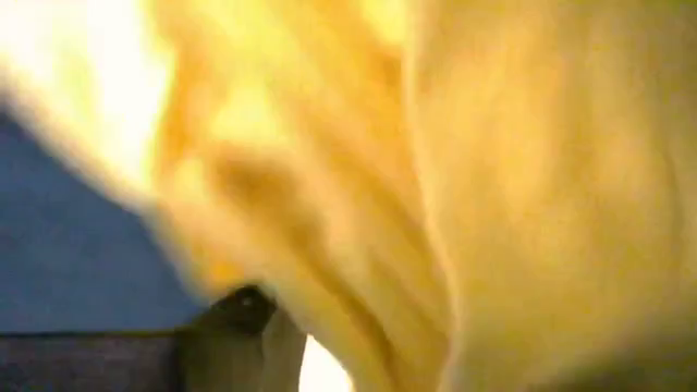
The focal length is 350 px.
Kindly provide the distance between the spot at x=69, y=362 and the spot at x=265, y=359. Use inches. 1.3 in
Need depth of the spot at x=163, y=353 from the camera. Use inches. 1.4 in
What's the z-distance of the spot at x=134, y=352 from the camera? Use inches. 1.4 in
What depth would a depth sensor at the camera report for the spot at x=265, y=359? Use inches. 2.4 in
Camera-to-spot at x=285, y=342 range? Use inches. 2.9 in
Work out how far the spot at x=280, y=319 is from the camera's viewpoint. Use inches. 2.7 in
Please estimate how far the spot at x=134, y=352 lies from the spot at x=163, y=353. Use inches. 0.1 in
